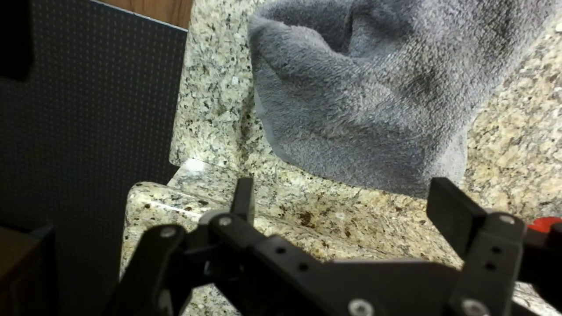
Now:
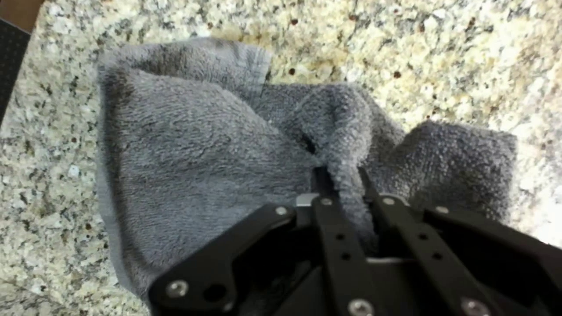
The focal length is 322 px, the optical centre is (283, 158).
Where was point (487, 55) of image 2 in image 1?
out of view
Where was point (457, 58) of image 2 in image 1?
out of view
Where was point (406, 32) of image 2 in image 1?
out of view
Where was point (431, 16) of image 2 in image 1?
out of view
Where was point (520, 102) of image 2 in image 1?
out of view
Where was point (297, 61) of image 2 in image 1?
out of view
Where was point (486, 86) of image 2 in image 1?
out of view
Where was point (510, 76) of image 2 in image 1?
out of view
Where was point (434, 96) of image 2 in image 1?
out of view
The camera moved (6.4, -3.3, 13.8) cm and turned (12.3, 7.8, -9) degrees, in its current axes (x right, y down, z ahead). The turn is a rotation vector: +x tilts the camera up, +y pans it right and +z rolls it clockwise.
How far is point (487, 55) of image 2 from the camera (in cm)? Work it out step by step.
In image 1: out of view, so can't triangulate
Depth ≈ 23.0 cm
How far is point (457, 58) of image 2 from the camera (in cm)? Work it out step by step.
In image 1: out of view, so can't triangulate
Depth ≈ 23.1 cm
